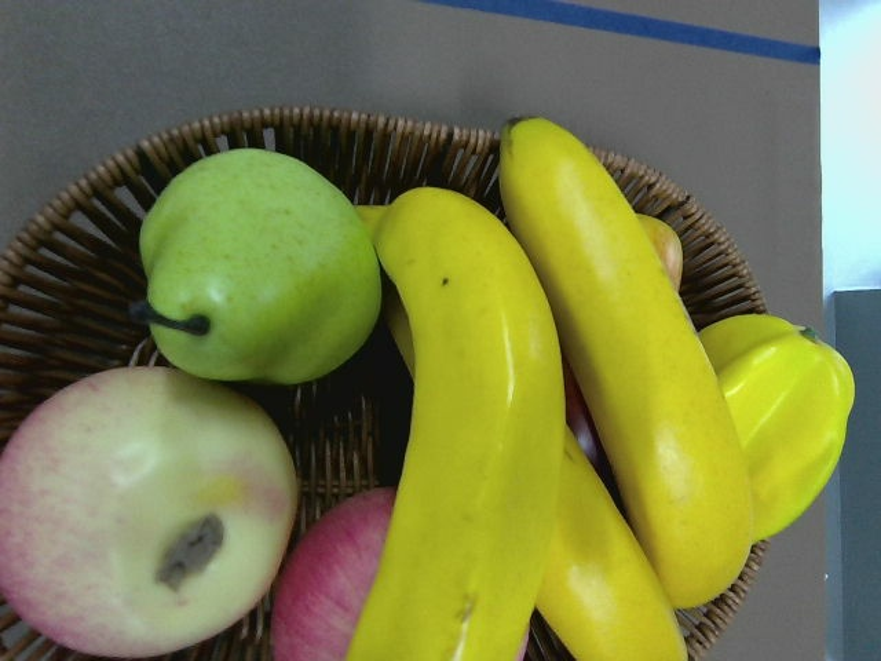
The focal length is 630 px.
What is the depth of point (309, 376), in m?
0.191
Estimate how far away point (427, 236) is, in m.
0.178
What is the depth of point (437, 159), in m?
0.235
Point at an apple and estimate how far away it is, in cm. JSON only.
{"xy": [147, 481], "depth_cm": 16.0}
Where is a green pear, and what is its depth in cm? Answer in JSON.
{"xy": [262, 265], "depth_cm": 16.2}
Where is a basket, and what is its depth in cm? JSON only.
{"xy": [72, 276], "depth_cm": 20.0}
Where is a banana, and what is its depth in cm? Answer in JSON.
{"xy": [638, 358], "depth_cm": 18.2}
